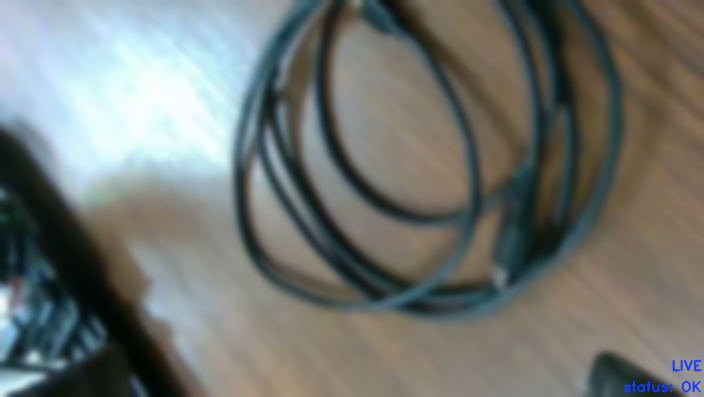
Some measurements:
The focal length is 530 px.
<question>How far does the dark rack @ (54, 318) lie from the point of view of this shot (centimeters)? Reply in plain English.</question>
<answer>The range from the camera to the dark rack @ (54, 318) is 38.7 cm.</answer>
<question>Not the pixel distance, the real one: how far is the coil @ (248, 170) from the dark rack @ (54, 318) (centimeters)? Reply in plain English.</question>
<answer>The real-world distance between the coil @ (248, 170) and the dark rack @ (54, 318) is approximately 19.8 cm.</answer>
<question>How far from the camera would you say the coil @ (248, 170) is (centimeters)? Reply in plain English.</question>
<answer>In camera coordinates, the coil @ (248, 170) has a depth of 31.9 cm.</answer>
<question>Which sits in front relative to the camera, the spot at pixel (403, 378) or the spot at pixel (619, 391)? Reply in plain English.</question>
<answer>The nearer to the camera, of the spot at pixel (403, 378) and the spot at pixel (619, 391), is the spot at pixel (619, 391).</answer>
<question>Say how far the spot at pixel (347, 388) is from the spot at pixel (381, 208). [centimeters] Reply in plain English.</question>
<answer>The vector from the spot at pixel (347, 388) to the spot at pixel (381, 208) has a length of 10.5 cm.</answer>
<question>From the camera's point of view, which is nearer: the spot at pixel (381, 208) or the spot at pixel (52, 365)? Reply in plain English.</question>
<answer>Between the spot at pixel (381, 208) and the spot at pixel (52, 365), the one closer to the camera is the spot at pixel (381, 208).</answer>
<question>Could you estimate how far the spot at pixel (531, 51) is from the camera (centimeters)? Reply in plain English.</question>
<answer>From the viewpoint of this photo, the spot at pixel (531, 51) is 22.7 cm away.</answer>
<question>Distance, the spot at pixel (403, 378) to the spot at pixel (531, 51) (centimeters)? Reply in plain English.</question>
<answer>Straight-line distance, the spot at pixel (403, 378) to the spot at pixel (531, 51): 17.5 cm.</answer>
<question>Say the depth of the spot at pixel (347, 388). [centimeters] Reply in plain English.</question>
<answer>The distance from the camera to the spot at pixel (347, 388) is 29.8 cm.</answer>
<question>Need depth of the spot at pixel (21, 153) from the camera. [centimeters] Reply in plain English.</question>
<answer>The depth of the spot at pixel (21, 153) is 44.6 cm.</answer>
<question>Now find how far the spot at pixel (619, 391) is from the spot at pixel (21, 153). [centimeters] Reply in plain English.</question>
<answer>Taking depth into account, the spot at pixel (21, 153) and the spot at pixel (619, 391) are 49.0 cm apart.</answer>
